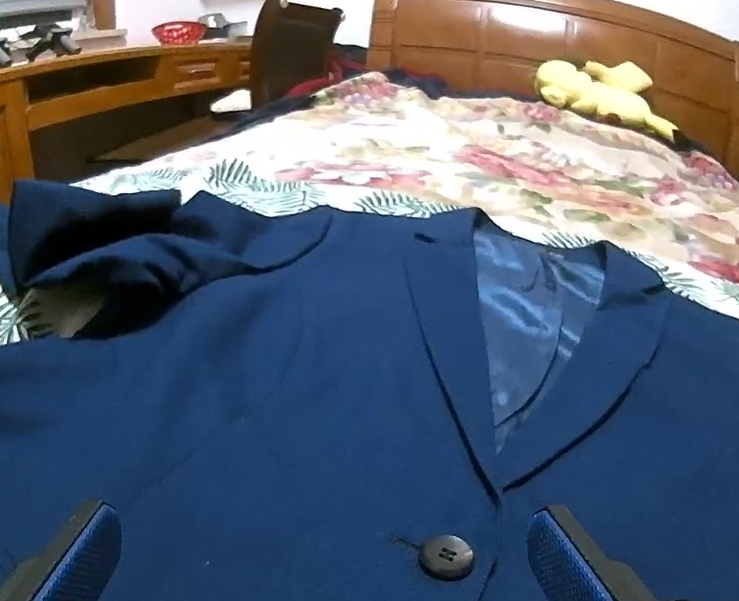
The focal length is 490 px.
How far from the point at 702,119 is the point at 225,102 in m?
1.645

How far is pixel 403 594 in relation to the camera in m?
0.134

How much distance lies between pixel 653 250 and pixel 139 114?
149.7 centimetres

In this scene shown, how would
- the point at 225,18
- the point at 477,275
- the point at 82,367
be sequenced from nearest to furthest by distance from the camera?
the point at 82,367 → the point at 477,275 → the point at 225,18

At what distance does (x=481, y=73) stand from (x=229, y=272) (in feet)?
5.099

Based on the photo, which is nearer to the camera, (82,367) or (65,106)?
(82,367)

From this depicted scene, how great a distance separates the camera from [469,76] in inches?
62.79

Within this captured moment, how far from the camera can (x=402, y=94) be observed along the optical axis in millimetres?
1441

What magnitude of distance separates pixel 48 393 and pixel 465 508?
0.201 metres

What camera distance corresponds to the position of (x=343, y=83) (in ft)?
4.649

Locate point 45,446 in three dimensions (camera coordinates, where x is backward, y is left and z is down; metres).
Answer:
(-0.169, 0.137, 0.059)

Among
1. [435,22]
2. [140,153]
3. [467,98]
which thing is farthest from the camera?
[435,22]

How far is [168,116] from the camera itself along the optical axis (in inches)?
59.77

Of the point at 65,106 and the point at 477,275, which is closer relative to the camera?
the point at 477,275

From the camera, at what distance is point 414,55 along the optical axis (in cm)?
165.6

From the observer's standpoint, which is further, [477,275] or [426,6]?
[426,6]

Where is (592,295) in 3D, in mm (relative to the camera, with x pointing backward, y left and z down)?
(-357, -174, -8)

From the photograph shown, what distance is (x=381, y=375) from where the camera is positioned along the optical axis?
0.246 metres

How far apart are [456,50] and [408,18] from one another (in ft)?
0.756

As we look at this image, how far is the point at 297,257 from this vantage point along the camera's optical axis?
1.186 ft

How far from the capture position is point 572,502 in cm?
18.1

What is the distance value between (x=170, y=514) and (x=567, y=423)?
0.185 m

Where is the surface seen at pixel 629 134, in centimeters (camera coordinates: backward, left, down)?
(-126.1, -77.0, -51.0)
